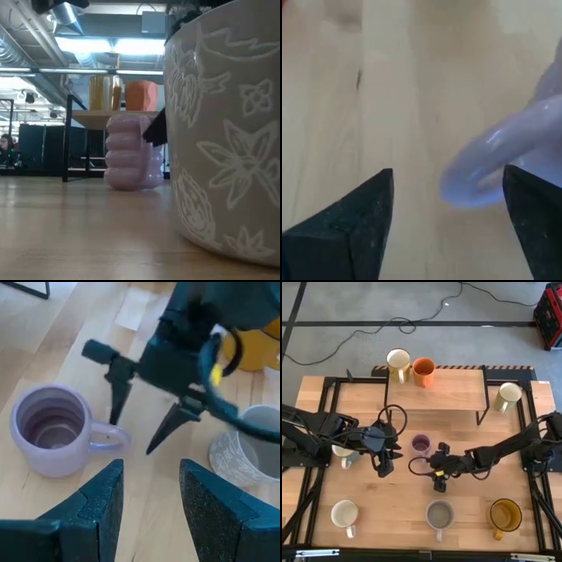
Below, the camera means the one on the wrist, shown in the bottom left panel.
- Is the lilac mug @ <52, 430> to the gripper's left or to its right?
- Left
